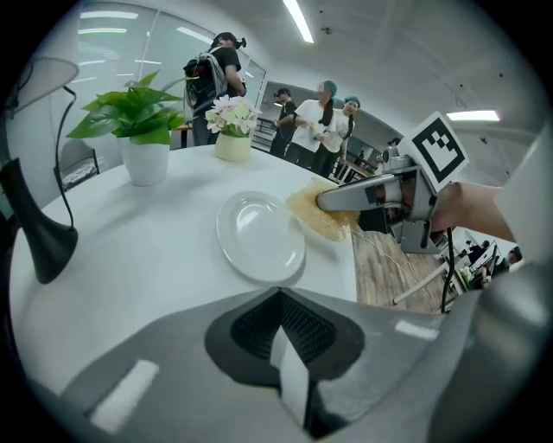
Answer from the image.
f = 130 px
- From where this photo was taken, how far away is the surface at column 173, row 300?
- 0.088 m.
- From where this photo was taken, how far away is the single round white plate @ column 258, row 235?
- 0.176 m.
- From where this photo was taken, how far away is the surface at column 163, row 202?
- 0.170 m.
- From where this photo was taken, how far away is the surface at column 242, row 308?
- 0.069 m.
